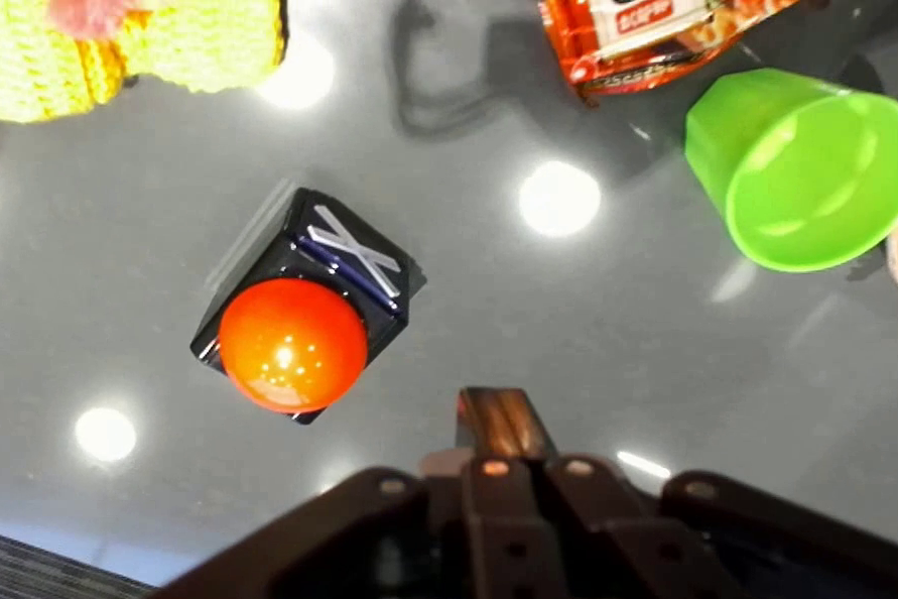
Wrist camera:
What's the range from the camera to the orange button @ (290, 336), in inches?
16 inches
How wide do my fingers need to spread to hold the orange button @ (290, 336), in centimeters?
9 centimeters
